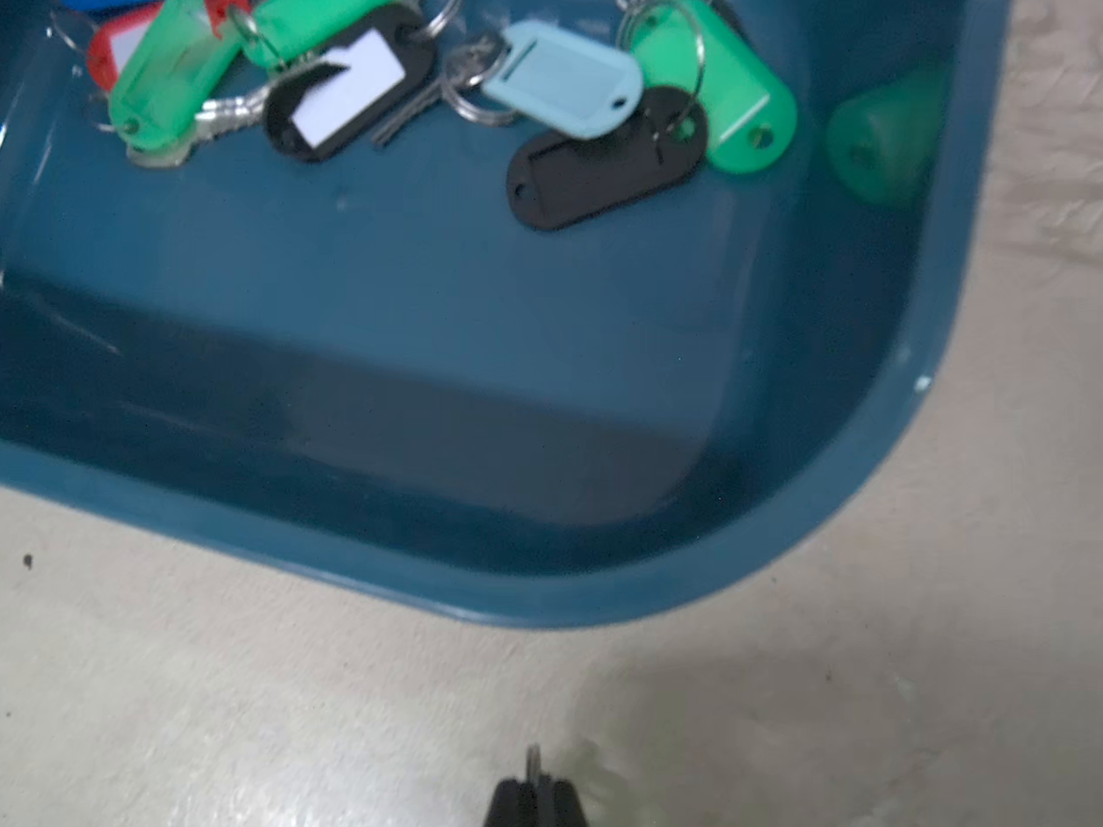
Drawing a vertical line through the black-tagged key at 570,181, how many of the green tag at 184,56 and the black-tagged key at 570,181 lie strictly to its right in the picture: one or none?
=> None
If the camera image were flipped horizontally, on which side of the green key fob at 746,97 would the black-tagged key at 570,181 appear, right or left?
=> Right
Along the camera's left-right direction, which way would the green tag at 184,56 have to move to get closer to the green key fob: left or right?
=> Right
